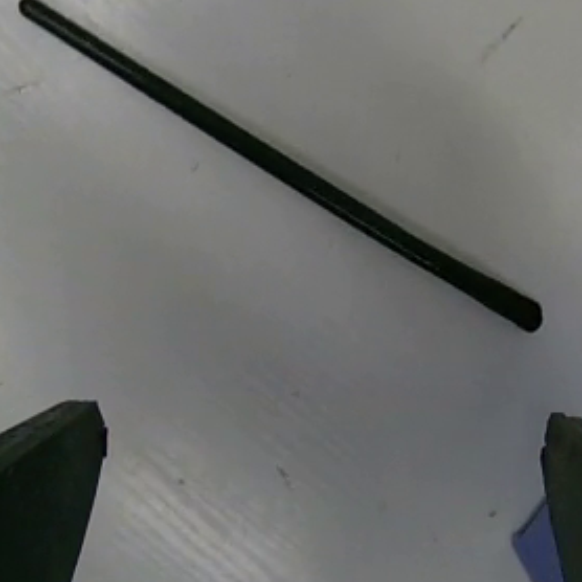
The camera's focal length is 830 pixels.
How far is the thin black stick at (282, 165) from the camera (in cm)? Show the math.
Real size: about 18.1 cm
Edges: (20, 6), (539, 321)
Apparent size = sqrt((539 - 20)^2 + (321 - 6)^2) = 607 px
Distance = focal length * real size / apparent size = 830 * 18.1 / 607 = 24.7 cm
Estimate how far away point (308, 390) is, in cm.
27.2
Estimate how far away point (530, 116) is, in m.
0.252
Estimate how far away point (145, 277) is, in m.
0.250
